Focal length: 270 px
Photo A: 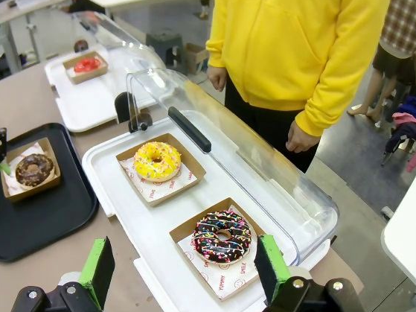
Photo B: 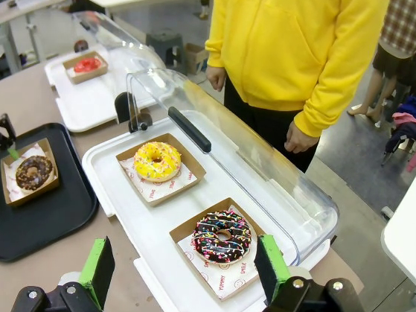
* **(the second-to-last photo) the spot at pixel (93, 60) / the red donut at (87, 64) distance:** 2.8 cm
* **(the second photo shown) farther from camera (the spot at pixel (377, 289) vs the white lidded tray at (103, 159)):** the spot at pixel (377, 289)
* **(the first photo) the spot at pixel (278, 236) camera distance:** 45.3 cm
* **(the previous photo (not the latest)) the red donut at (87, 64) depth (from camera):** 79.6 cm
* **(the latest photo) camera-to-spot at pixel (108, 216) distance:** 44.5 cm
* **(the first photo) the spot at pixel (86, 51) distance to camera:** 88.2 cm
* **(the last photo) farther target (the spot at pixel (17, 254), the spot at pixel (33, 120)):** the spot at pixel (33, 120)
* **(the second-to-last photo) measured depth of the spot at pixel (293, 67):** 52.9 cm
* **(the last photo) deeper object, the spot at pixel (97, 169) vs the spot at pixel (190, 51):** the spot at pixel (190, 51)
